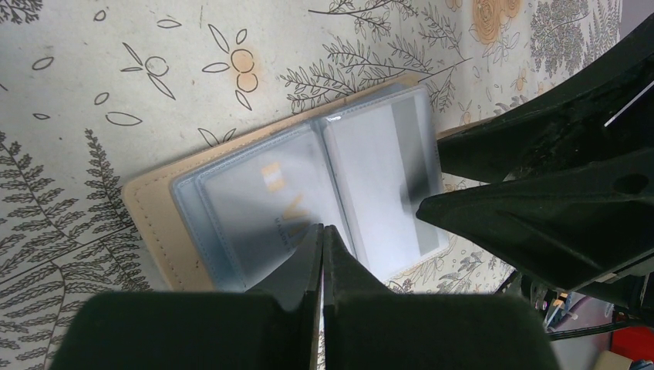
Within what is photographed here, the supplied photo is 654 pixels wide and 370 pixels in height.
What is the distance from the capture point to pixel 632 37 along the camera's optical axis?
0.15m

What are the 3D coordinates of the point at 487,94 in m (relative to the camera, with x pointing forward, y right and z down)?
(0.249, 0.120, -0.071)

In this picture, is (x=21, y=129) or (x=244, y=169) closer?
(x=21, y=129)

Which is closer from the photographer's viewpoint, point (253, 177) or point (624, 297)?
point (253, 177)

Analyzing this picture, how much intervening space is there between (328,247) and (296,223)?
36 mm

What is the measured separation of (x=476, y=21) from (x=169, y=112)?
0.21 metres

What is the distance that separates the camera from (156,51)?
0.361ft

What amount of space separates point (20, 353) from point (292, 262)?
0.281 ft

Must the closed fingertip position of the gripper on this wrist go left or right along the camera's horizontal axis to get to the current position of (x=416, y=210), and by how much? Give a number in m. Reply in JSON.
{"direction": "right", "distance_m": 0.048}

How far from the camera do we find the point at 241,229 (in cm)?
13.2

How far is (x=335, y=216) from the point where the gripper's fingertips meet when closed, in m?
0.01

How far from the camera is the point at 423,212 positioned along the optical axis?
16.2cm

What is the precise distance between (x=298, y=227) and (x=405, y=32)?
124 millimetres

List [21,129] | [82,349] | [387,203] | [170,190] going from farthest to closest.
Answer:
[387,203] → [170,190] → [21,129] → [82,349]

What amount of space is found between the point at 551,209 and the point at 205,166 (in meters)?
0.14

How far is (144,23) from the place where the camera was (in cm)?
10.7

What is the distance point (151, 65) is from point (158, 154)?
30 millimetres

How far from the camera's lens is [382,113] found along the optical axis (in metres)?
0.16

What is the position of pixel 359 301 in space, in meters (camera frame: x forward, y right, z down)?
(0.034, 0.003, 0.012)

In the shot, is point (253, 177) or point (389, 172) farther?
point (389, 172)

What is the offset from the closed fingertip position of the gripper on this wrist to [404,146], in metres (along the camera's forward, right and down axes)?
(0.017, 0.040, -0.040)

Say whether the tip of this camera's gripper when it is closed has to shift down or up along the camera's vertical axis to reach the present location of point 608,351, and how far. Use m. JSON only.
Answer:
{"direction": "down", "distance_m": 0.289}

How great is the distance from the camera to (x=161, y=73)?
112 mm

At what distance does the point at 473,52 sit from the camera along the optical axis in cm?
23.1

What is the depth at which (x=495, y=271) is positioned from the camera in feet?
0.97

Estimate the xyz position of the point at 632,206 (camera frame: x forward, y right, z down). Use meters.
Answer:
(0.133, 0.123, 0.007)

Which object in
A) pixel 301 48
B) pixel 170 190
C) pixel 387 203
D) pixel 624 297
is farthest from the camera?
pixel 624 297
